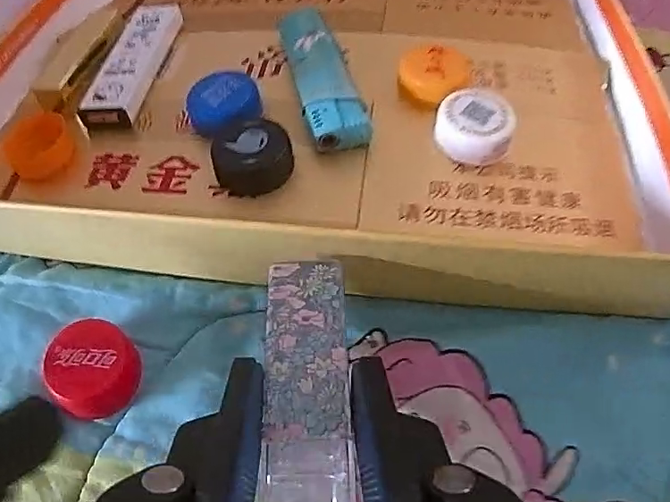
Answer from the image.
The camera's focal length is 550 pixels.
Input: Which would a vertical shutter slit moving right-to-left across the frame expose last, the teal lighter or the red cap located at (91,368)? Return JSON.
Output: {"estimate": "the red cap"}
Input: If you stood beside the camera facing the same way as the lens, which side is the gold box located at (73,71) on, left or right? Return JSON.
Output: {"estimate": "left"}
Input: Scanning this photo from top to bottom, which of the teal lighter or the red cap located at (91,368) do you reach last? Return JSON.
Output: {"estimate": "the red cap"}
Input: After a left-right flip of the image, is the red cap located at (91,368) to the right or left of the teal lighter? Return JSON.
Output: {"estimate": "right"}
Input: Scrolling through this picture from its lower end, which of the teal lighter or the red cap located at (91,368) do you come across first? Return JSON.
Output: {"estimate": "the red cap"}
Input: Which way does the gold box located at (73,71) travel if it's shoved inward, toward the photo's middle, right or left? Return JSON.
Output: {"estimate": "right"}
